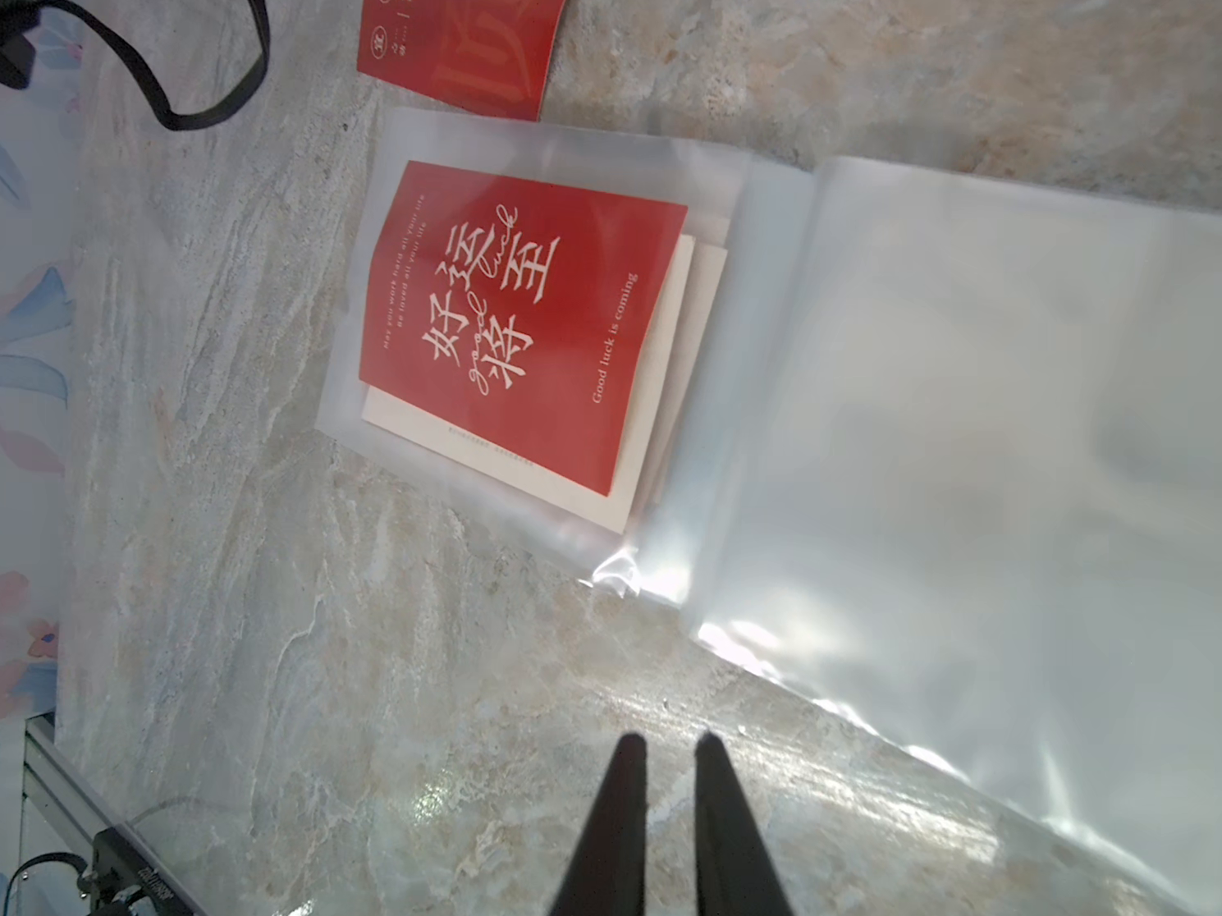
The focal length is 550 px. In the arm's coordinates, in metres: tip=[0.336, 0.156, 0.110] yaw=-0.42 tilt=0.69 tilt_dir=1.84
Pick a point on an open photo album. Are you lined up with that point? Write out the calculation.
Open photo album: pixel (1121, 435)
Spot straight below the gripper: (807, 641)
Error right in the image: about 0.079 m
Error up in the image: about 0.056 m
Image right, in the arm's axes = (cos(yaw), sin(yaw)) = (cos(-0.42), sin(-0.42)) = (0.913, -0.408)
Image up, in the arm's axes = (-sin(yaw), cos(yaw)) = (0.408, 0.913)
Move = error right * image right + error up * image up = 0.079 * (0.913, -0.408) + 0.056 * (0.408, 0.913) = (0.095, 0.019) m
New position = tip + move = (0.336, 0.156) + (0.095, 0.019) = (0.431, 0.175) m
Distance to move = sqrt(0.095^2 + 0.019^2) = 0.097 m
Lined up (within 0.02 m)? 0.097 >= 0.02, so no
